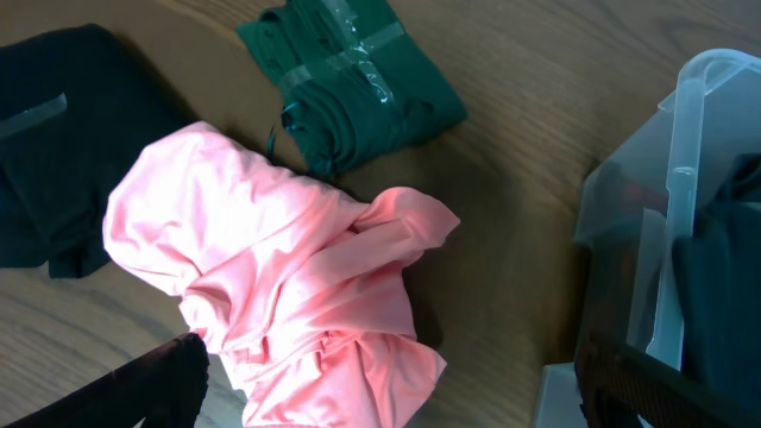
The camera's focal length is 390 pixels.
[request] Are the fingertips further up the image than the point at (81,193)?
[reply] no
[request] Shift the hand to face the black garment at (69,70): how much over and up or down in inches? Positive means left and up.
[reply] [8.9, 1.7]
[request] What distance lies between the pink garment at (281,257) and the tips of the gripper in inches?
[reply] 6.6
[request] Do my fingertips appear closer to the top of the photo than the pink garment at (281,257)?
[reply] no
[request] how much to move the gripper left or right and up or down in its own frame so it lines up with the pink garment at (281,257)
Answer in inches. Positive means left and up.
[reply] [2.6, -2.4]
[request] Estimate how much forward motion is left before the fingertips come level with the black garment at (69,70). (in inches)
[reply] 8.7
